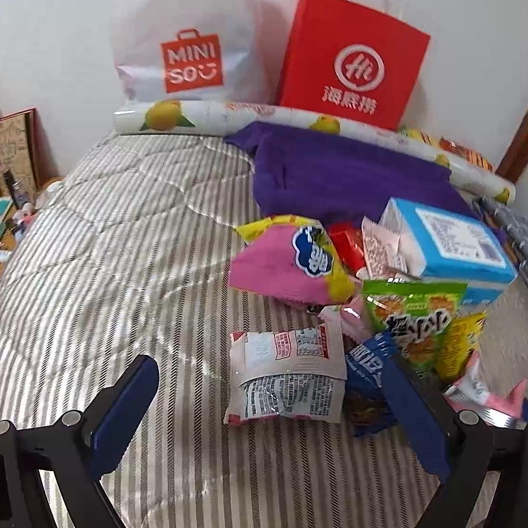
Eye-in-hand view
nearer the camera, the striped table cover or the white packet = the white packet
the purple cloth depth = 0.37 metres
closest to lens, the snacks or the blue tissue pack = the snacks
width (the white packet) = 0.07 metres
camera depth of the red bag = 0.35 metres
